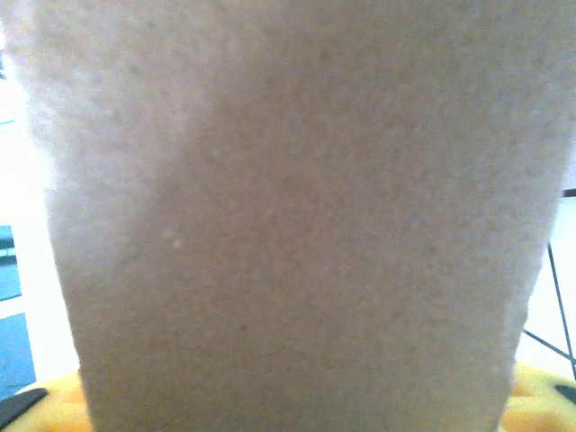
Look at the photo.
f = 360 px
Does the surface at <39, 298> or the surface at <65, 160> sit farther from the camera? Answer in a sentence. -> The surface at <39, 298>, it's more distant.
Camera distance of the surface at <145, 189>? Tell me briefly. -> 4.9 cm or so.
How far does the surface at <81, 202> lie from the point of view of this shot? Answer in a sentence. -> Its depth is about 5.0 cm.
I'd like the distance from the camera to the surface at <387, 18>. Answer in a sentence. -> That's 4.5 cm.
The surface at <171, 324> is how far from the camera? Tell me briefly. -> Roughly 5.5 cm.
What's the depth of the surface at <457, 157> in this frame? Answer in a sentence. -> That's 5.0 cm.
